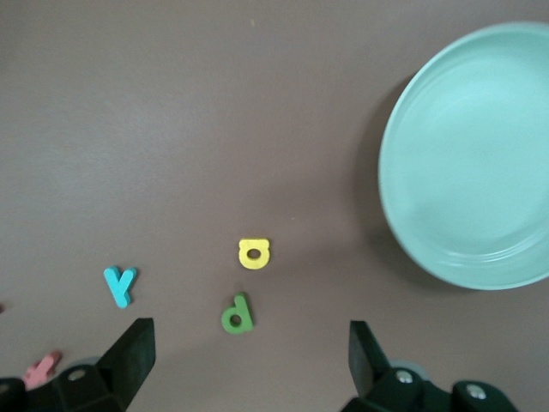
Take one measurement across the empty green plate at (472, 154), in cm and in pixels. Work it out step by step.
Actual size ≈ 18.9 cm
Edges: (463, 37), (463, 287)
Size in pixels = 287 - 37 = 250 px
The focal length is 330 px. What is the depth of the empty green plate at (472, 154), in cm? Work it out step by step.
Distance = focal length × actual size / size in pixels = 330 × 18.9 / 250 = 24.9 cm
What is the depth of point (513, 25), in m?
0.261
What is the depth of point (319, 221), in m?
0.277
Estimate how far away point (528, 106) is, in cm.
26.4
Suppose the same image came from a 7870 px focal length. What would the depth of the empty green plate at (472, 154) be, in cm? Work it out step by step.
Distance = focal length × actual size / size in pixels = 7870 × 18.9 / 250 = 595.0 cm
